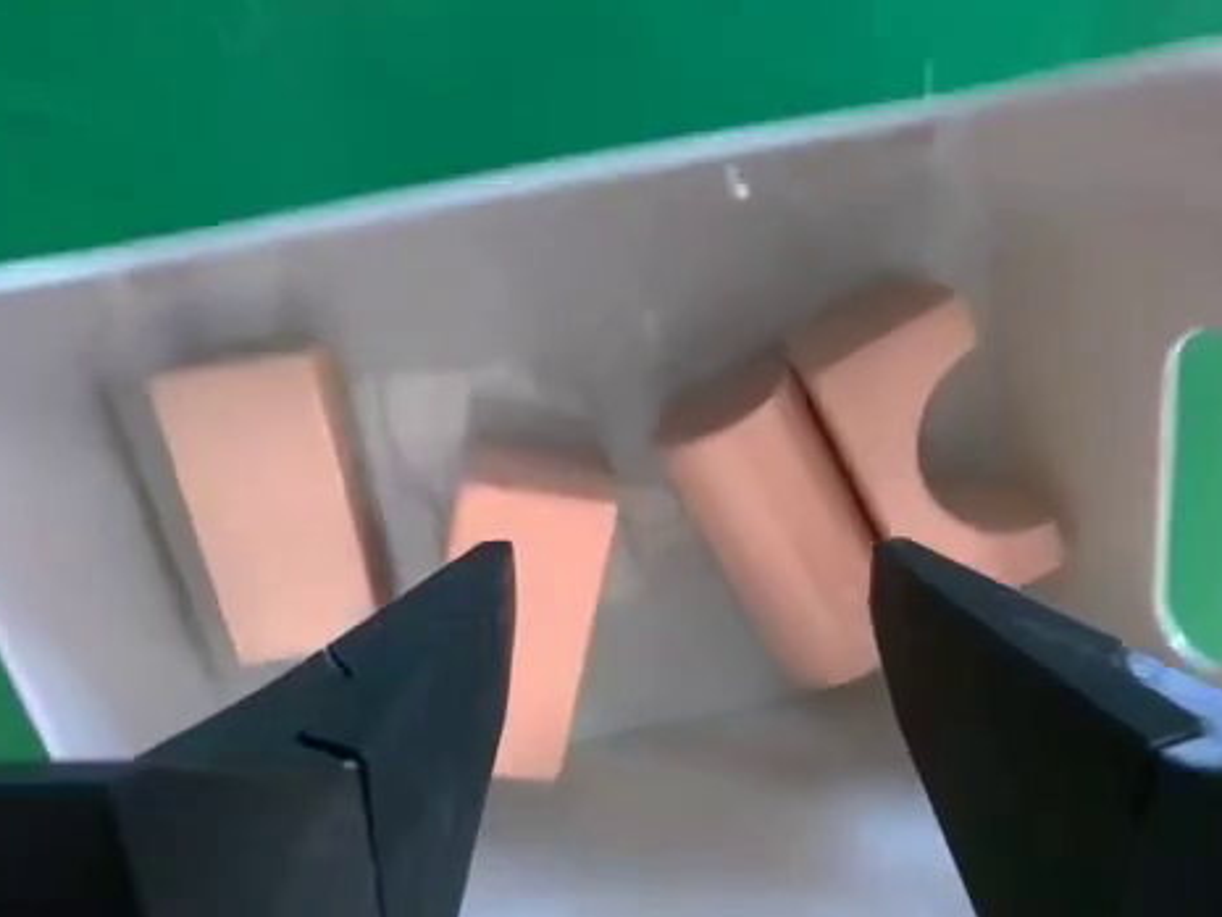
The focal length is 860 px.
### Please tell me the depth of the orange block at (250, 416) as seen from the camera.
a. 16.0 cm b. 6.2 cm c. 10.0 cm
a

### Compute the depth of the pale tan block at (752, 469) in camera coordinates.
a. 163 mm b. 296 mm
a

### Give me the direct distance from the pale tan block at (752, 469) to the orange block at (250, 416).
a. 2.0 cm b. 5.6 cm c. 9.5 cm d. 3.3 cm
c

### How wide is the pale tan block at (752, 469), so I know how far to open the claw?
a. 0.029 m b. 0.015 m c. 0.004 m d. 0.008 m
a

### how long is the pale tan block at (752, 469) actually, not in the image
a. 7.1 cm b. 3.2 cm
a

